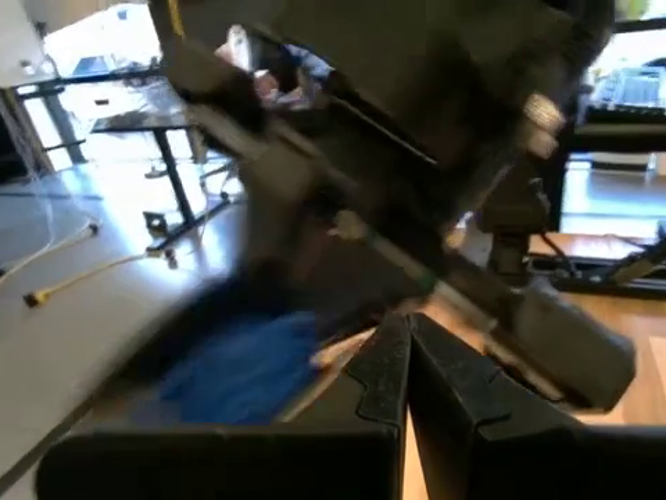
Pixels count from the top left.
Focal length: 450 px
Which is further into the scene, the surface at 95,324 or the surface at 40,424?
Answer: Looks like the surface at 95,324.
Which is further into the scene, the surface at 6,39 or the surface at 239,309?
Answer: Looks like the surface at 6,39.
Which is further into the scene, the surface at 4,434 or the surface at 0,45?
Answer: Looks like the surface at 0,45.
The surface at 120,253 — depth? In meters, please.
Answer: Looks like 3.19 m.
